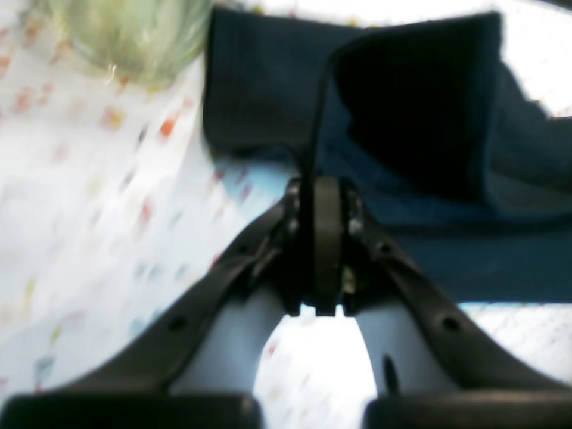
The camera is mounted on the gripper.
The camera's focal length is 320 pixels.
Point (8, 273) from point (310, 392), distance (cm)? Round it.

approx. 23 cm

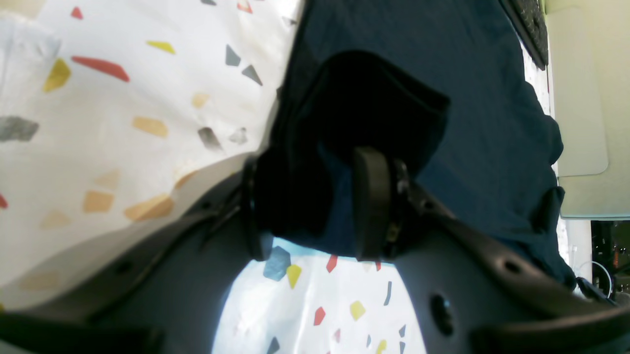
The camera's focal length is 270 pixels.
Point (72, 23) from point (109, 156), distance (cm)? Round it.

approx. 4 cm

